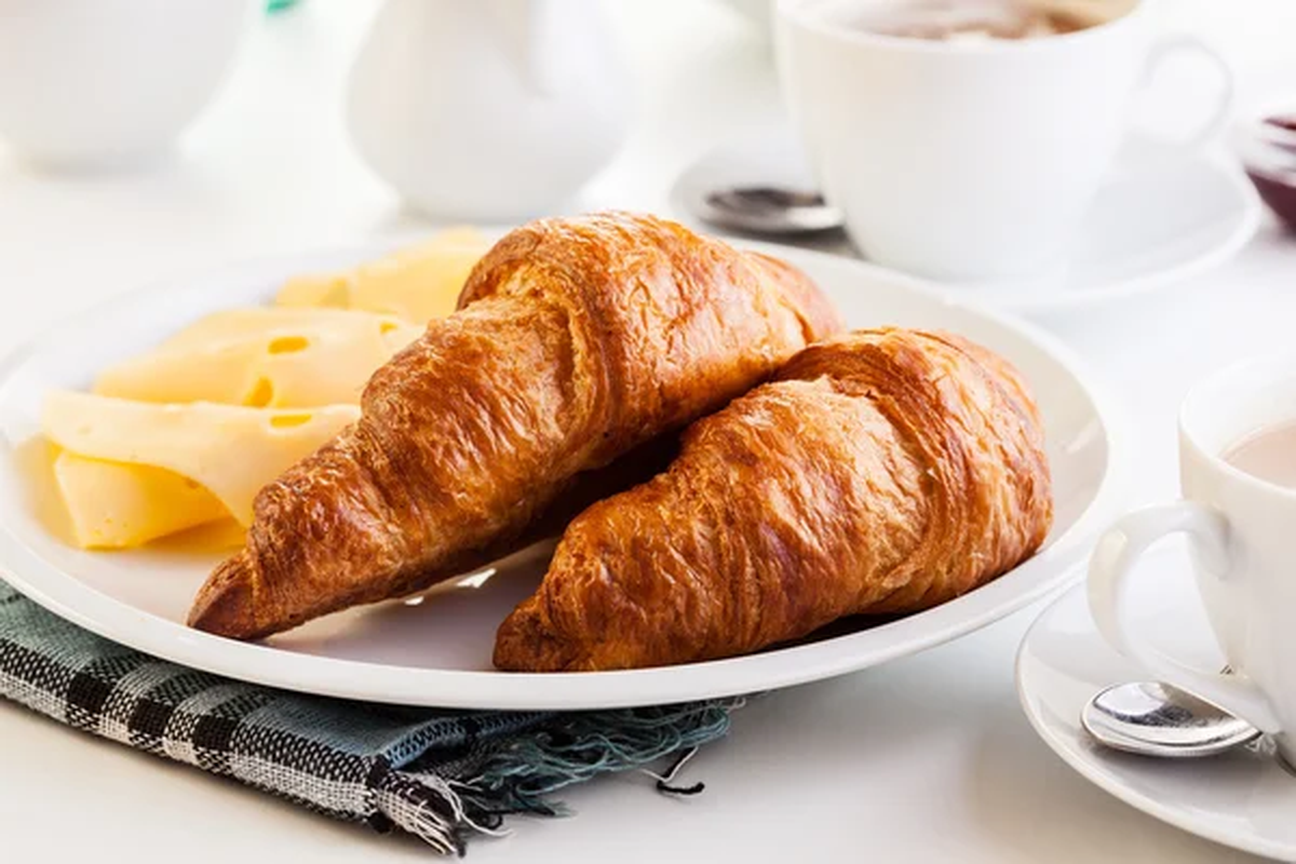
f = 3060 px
| the slice of yellow cheese @ (264, 357) z-depth | 673 mm |
| camera range to the white saucer @ (1104, 249) | 822 mm |
| proximity winner the metal spoon @ (1163, 722) vs the cheese stack | The metal spoon |
